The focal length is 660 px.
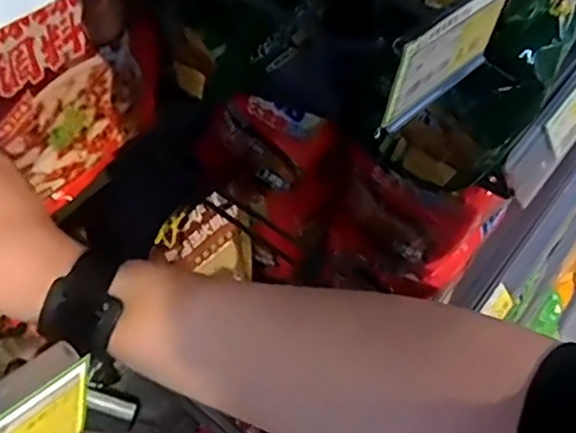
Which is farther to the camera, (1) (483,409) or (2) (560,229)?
(2) (560,229)

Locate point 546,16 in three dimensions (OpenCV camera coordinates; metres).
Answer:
(0.169, -0.131, 0.424)

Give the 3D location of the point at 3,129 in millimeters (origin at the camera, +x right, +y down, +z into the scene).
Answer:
(-207, -64, 491)

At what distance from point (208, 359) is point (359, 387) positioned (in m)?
0.073

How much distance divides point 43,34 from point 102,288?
0.239 m

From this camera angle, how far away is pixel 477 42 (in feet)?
0.957

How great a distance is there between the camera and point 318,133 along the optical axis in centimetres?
64.9

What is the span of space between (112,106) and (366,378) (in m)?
0.366

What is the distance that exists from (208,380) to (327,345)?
62mm

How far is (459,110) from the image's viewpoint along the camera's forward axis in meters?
0.455

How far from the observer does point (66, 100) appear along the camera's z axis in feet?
1.719

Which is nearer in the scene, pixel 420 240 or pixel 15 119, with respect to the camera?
pixel 15 119

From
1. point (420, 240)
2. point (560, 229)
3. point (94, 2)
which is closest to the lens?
point (94, 2)

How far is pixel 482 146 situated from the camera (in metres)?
0.467

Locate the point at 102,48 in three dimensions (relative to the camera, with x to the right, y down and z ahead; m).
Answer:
(-0.147, -0.133, 0.531)

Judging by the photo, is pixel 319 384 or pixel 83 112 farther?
pixel 83 112

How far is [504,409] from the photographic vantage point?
0.915 feet

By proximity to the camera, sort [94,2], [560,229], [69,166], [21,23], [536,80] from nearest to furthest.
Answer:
[536,80], [21,23], [94,2], [69,166], [560,229]

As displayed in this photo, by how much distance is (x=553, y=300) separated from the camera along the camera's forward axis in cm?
121.3

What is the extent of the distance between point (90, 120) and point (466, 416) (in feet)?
1.298

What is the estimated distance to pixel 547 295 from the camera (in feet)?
3.819

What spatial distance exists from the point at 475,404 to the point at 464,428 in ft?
0.039

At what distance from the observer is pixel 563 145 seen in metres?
0.555
